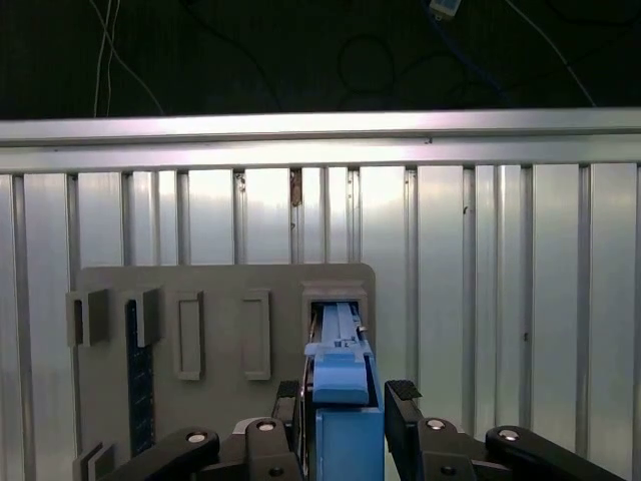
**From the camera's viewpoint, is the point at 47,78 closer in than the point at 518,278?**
no

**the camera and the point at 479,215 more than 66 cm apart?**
no

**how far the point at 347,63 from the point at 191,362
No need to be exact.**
approximately 101 cm

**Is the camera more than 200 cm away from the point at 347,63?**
no

